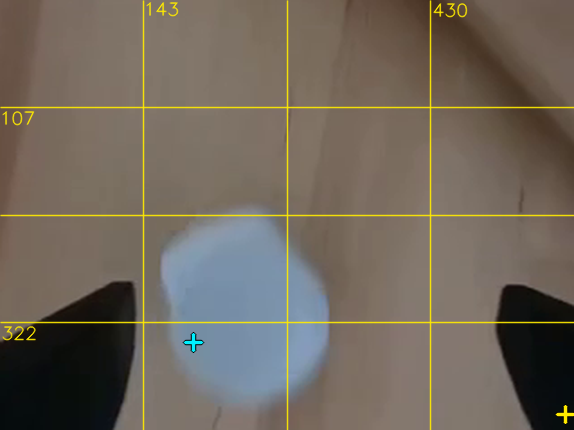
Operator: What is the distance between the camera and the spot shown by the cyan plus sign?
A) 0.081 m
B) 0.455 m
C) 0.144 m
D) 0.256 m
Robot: C
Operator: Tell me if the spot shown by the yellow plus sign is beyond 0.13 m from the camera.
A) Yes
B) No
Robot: B
